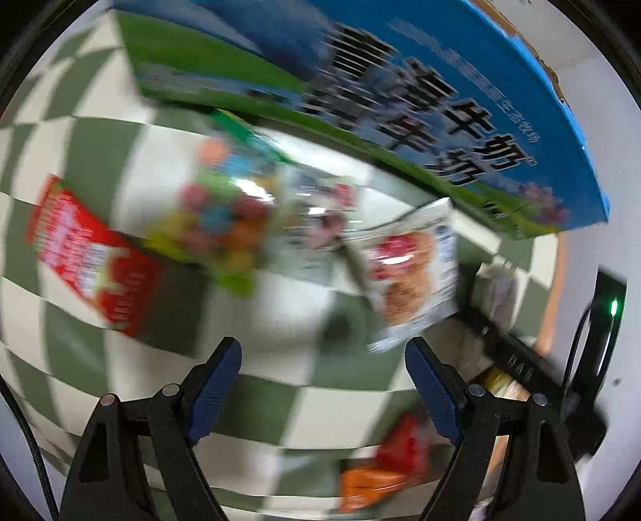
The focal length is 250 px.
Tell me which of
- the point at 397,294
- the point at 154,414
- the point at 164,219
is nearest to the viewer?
the point at 154,414

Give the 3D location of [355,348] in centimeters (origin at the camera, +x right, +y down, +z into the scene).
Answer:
(2.7, 5.7, 17.9)

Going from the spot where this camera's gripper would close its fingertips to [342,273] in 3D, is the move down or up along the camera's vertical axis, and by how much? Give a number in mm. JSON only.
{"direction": "up", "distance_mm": 33}

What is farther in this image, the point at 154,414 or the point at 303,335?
the point at 303,335

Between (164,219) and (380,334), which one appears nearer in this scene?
(164,219)

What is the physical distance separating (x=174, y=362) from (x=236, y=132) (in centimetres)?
16.7

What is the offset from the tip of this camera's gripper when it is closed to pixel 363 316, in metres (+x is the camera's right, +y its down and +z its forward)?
(0.032, -0.002, 0.046)

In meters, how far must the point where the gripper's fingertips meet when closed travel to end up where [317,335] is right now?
0.042

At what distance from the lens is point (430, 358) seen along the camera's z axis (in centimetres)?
8.8

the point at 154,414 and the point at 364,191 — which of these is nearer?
the point at 154,414

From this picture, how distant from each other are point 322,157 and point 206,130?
82 millimetres

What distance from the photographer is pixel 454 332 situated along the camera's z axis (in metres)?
0.198

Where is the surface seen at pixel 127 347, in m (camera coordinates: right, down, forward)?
(-0.146, 0.058, 0.140)

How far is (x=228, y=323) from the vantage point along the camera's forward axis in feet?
0.515

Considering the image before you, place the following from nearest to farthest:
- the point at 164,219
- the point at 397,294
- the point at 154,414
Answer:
the point at 154,414
the point at 164,219
the point at 397,294

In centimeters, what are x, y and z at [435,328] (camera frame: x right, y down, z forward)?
(9.9, 4.8, 19.1)

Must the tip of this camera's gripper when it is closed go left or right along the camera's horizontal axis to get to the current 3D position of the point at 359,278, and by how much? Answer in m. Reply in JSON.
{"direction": "right", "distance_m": 0.028}

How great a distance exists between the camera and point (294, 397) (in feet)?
0.571

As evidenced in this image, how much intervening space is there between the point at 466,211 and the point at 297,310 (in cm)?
16.6

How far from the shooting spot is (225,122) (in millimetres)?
134

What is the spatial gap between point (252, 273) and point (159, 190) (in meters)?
0.084

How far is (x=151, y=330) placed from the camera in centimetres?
14.4

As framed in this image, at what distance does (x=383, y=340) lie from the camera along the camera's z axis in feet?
0.595

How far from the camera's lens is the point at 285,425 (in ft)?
0.572

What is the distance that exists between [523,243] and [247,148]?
11.63 inches

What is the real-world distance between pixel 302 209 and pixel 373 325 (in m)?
0.097

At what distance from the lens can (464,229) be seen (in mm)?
188
